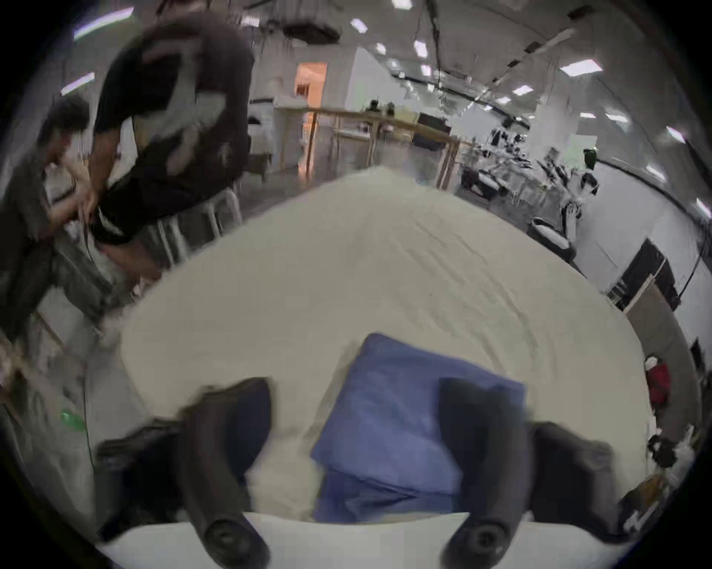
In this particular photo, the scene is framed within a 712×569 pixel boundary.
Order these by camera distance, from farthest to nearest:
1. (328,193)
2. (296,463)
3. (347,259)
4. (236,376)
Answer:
(328,193)
(347,259)
(236,376)
(296,463)

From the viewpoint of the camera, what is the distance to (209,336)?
23.6cm

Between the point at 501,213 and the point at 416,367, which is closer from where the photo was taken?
the point at 416,367

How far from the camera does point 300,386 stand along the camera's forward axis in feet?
0.726

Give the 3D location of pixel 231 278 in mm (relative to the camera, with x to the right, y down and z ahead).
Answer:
(-206, -11, 310)

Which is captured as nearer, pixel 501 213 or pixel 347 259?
pixel 347 259

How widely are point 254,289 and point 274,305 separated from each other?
0.157ft

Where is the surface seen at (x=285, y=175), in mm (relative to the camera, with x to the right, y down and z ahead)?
(-749, -1174, 1964)

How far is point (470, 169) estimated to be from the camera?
285.9cm

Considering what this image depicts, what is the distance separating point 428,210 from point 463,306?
42.0 centimetres

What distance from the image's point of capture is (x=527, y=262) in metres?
0.564

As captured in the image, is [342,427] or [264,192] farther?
[264,192]

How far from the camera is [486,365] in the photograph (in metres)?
0.266

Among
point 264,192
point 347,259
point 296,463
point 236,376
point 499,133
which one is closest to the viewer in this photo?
point 296,463

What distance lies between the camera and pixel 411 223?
547 mm

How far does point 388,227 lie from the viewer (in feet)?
1.649

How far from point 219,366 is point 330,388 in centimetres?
14.1

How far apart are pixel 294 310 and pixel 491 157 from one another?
3.922m

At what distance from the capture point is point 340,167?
8.164 ft

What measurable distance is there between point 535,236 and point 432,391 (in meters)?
2.741

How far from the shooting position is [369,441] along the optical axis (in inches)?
7.10

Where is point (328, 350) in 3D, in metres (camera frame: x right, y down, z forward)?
(-0.036, 0.084, 0.259)

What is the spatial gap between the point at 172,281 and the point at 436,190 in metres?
1.007
